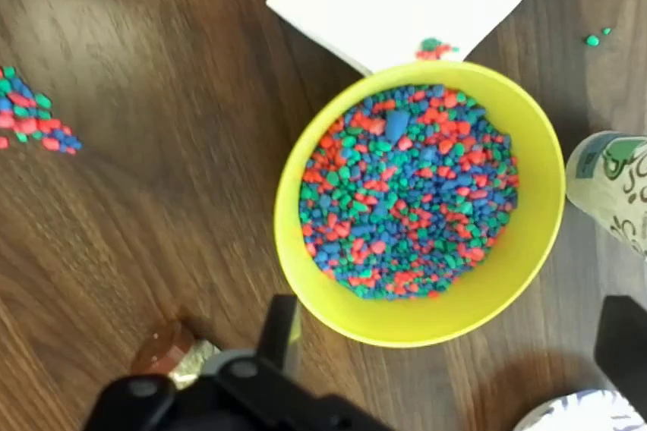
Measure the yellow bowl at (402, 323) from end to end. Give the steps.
Physical span ≈ 17.5 cm
Edge pixels: (275, 204), (563, 204)
Span in pixels = 563 - 275 = 288 px
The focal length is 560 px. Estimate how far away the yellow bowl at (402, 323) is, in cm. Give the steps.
Distance from the camera = focal length * physical span / span in pixels = 560 * 17.5 / 288 = 34.0 cm
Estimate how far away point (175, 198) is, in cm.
35.3
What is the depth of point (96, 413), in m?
0.10
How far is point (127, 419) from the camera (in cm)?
9.7
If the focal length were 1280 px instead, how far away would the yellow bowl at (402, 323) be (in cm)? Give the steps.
Distance from the camera = focal length * physical span / span in pixels = 1280 * 17.5 / 288 = 77.8 cm
